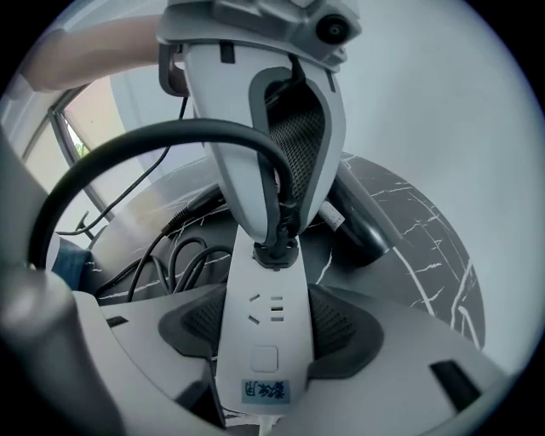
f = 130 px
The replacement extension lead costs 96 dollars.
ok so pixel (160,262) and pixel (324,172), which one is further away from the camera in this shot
Pixel (160,262).
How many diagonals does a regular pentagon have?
A regular pentagon has five diagonals.
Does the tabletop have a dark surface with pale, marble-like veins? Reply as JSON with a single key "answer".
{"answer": "yes"}
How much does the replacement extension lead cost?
It costs 96 dollars.
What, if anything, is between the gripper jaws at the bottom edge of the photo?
A white power strip is between the jaws.
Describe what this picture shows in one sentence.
A fisheye view shows two pale grippers with dark pads at a white power strip with a black plug in it, on a dark marble-patterned round table with black cords lying on it.
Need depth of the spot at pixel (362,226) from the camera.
Approx. 9.3 cm.
